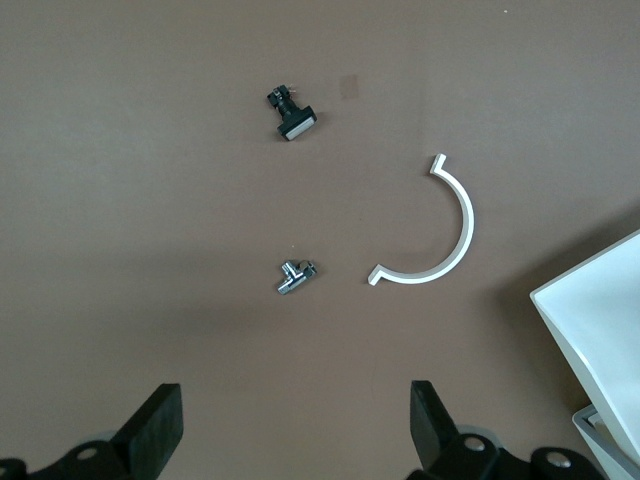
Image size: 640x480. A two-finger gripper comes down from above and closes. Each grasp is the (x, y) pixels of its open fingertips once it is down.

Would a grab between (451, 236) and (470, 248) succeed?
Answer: Yes

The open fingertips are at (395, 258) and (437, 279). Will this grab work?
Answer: No

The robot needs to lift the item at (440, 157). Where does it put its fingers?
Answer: [[448, 244], [468, 255]]

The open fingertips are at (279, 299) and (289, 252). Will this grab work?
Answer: Yes

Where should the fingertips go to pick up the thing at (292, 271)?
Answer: [[269, 286], [323, 271]]

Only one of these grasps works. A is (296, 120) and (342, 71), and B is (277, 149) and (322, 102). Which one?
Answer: B

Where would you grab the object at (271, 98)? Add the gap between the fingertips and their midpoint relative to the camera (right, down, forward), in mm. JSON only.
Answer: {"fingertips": [[268, 130], [302, 100]], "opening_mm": 59, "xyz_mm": [-49, -168, 505]}

